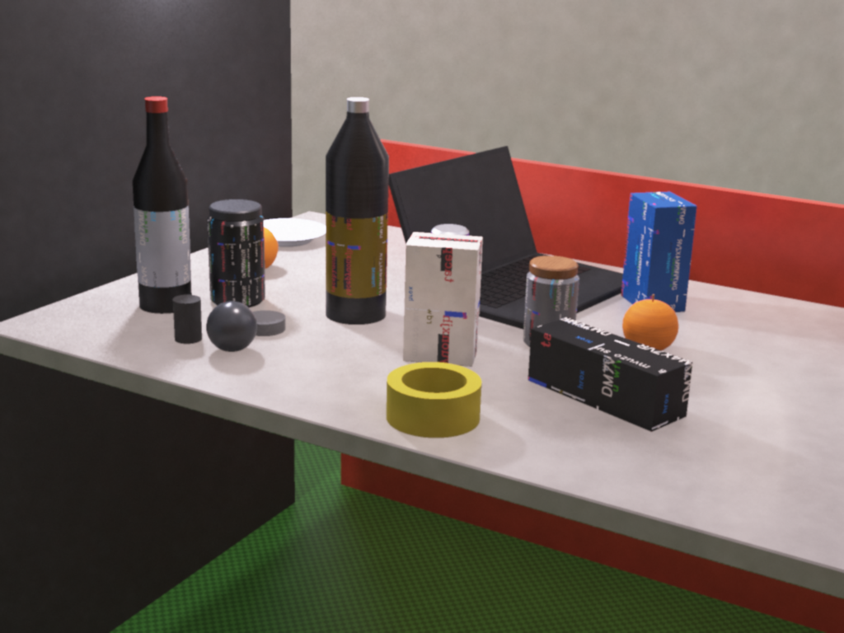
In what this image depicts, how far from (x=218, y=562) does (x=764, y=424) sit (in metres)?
1.237

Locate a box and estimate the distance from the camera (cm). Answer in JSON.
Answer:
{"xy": [610, 372], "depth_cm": 138.2}

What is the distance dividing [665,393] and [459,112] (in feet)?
9.997

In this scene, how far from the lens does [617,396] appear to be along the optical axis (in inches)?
54.37

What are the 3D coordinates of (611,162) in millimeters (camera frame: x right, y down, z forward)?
(725, -590, 4507)

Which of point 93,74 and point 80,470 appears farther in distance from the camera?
point 80,470

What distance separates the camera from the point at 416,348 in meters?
1.530

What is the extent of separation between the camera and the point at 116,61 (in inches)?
70.76

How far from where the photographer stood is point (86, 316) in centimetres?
166.6

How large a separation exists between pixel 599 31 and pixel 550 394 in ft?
10.260

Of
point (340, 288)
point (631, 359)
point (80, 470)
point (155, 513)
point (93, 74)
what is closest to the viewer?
point (631, 359)

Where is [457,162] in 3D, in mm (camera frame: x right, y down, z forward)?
(57, -245, 1870)

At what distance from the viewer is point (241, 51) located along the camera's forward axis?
2.055 m

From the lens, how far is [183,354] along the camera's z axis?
1541 mm

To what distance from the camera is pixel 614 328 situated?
1680mm

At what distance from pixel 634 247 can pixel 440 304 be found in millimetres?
400

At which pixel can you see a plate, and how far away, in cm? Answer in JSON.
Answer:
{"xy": [294, 231], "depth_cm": 209.4}

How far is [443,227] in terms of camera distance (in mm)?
1658

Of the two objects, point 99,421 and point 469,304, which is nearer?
point 469,304
